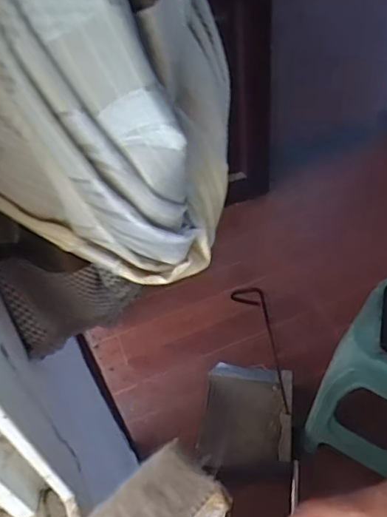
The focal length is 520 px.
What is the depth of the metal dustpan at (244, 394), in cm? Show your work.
Endpoints: (245, 287), (244, 477)
True size ≈ 49.7 cm
Size in pixels = √((245 − 244)² + (477 − 287)²) = 190 px
Depth = focal length × true size / size in pixels = 520 × 49.7 / 190 = 136.0 cm
